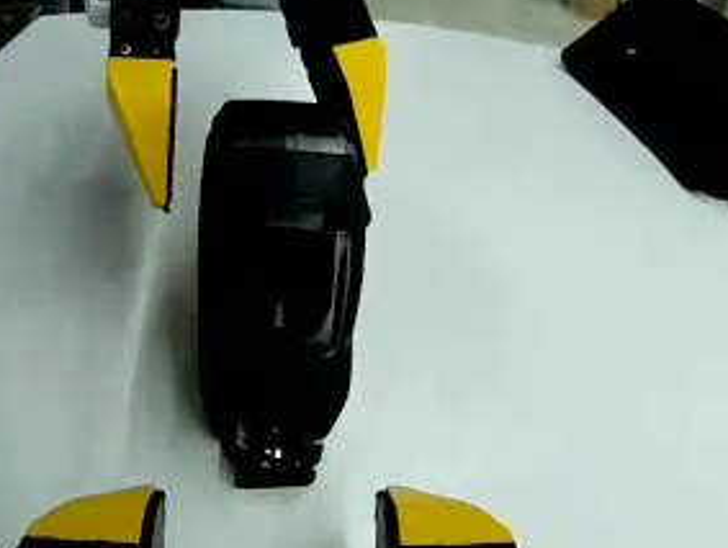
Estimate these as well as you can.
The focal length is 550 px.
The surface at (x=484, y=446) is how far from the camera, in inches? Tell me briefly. 7.2 in or so.
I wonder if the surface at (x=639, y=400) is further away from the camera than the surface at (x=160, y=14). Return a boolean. true
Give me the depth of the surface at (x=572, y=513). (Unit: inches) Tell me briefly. The camera is 6.6 in from the surface at (x=572, y=513).
